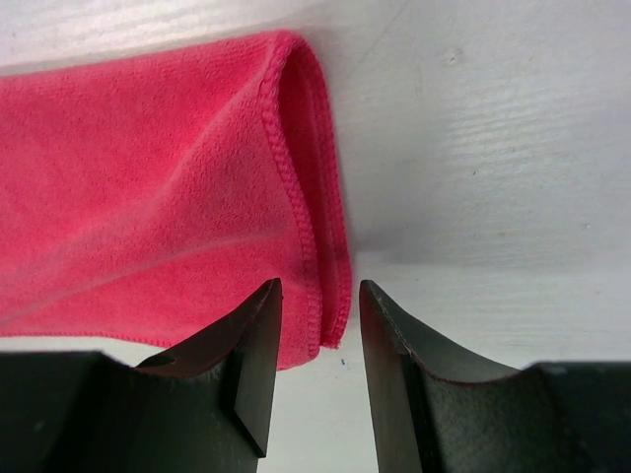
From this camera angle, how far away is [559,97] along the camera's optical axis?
0.12m

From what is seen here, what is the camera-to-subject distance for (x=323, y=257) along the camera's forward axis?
0.528 ft

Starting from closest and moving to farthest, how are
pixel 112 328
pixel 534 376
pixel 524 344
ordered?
pixel 534 376 → pixel 524 344 → pixel 112 328

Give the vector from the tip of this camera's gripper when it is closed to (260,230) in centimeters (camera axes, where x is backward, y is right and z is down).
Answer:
(-0.4, -2.3, -2.3)

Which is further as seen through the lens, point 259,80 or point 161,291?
point 161,291

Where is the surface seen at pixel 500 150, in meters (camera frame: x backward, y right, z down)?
(-0.129, 0.059, -0.031)

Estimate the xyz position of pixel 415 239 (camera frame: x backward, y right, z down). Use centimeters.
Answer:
(-15.3, 3.6, -0.1)

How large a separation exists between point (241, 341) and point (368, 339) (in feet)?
0.16

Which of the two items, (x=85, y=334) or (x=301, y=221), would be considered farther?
(x=85, y=334)

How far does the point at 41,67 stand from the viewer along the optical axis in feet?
0.47

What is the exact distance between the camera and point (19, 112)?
149 mm

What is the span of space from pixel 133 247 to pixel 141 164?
38mm

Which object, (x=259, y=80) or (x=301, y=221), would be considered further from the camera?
(x=301, y=221)

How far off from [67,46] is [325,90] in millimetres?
96

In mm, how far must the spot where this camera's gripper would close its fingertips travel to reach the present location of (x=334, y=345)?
40

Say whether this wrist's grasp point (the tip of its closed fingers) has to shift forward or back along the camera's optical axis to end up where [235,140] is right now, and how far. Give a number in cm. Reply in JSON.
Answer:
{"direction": "back", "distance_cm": 1.9}

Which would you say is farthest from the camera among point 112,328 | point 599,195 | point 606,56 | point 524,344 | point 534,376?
point 112,328

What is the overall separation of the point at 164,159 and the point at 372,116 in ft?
0.27

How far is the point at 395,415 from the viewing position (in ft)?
0.25

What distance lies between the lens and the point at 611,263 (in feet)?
0.47

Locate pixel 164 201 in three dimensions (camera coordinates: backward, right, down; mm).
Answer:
(-152, -63, -16)

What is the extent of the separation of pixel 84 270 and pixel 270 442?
0.16 m

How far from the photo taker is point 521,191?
0.14m

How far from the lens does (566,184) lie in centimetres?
13.1

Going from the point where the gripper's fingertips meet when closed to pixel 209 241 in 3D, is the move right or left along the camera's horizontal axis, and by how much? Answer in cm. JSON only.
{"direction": "left", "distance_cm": 4.6}

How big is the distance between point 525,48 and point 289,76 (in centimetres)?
7.2

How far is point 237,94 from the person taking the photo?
0.424 feet
